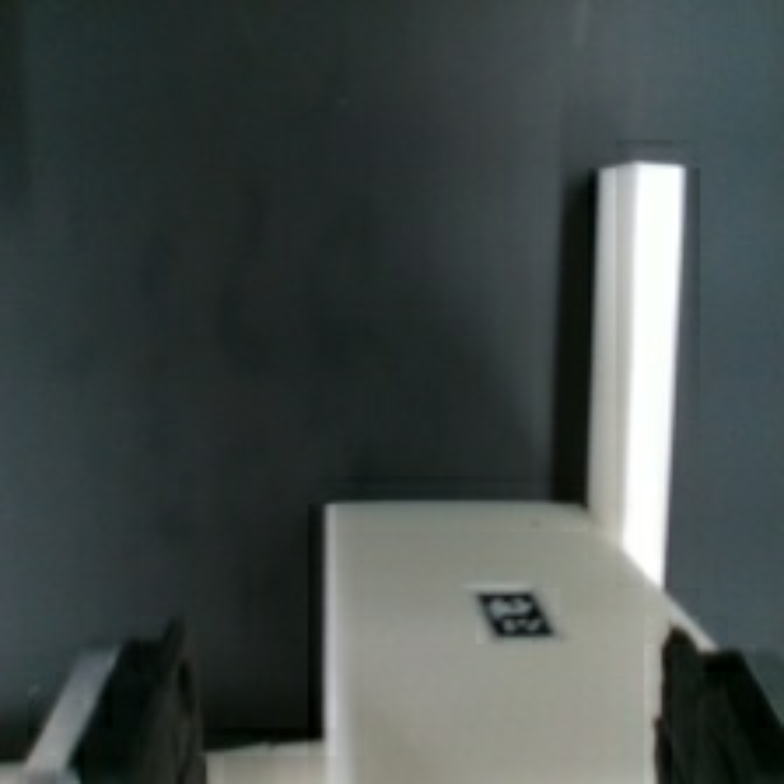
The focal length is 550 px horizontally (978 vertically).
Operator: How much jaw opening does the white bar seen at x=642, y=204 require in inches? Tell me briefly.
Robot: It's about 1.3 inches across.
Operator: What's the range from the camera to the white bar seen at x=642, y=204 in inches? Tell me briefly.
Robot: That's 8.9 inches.
